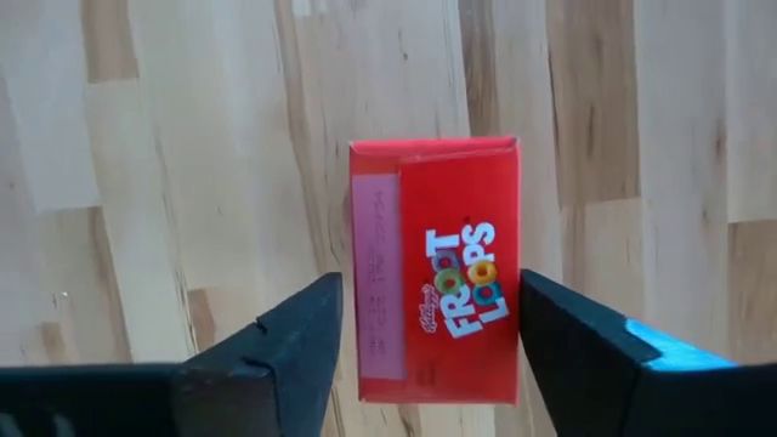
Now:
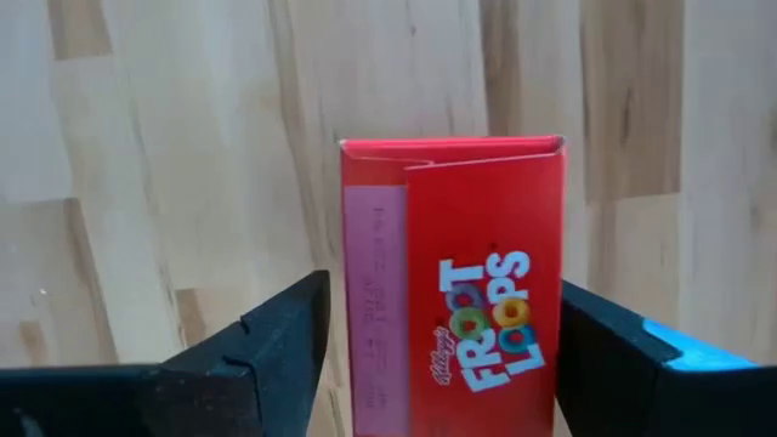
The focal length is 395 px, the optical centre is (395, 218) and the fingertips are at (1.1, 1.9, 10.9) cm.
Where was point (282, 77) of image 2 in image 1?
[290, 100]
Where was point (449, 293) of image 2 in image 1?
[434, 257]
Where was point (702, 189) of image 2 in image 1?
[660, 195]
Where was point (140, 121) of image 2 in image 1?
[161, 138]
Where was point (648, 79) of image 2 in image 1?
[609, 100]
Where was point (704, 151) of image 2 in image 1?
[660, 161]
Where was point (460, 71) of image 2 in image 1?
[446, 92]
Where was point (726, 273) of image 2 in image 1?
[685, 268]
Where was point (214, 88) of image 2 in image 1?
[229, 109]
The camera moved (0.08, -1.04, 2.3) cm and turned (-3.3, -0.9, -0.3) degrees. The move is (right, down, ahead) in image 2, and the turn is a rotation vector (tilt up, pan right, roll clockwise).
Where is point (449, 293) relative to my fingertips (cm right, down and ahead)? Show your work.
Same point in image 1: (434, 257)
Lens distortion: small
Corrected for the turn = (434, 257) rotated by (3.3, 0.9, 0.3) degrees = (440, 234)
Parallax in y = 234 − 293 = -59 px
Pixels from centre = 234 − 218 = 16 px
Depth = (focal length × move down − pixels from centre × move ahead) ÷ parallax = (395 × (-1.04) − 16 × 2.3) ÷ (-59) = (-410.8 − 36.8) ÷ (-59) = -447.6 ÷ (-59) = 7.6 cm
Right of the camera = (x − centre x) × depth ÷ focal length = (449 − 395) × 7.6 ÷ 395 = 1.0 cm
Down from the camera = (y − centre y) × depth ÷ focal length = (293 − 218) × 7.6 ÷ 395 = 1.4 cm
Offset = (right, down, depth) − fingertips = (1.0, 1.4, 7.6) − (1.1, 1.9, 10.9) = (-0.1, -0.5, -3.3) cm
Would the fingertips close on that exact spot? maybe
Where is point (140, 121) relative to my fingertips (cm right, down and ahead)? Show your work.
Same point in image 1: (161, 138)
Lens distortion: small
Corrected for the turn = (161, 138) rotated by (3.3, 0.9, 0.3) degrees = (167, 114)
Parallax in x = 167 − 140 = 27 px
Pixels from centre = 167 − 395 = -228 px
Depth = (focal length × move right − pixels from centre × move ahead) ÷ parallax = (395 × 0.08 − (-228) × 2.3) ÷ 27 = (31.6 − (-524.4)) ÷ 27 = 556 ÷ 27 = 20.6 cm
Right of the camera ≈ -13.5 cm
Down from the camera ≈ -5.1 cm
Offset = (right, down, depth) − fingertips = (-13.5, -5.1, 20.6) − (1.1, 1.9, 10.9) = (-14.6, -7.0, 9.7) cm
Would the fingertips close on that exact spot? no
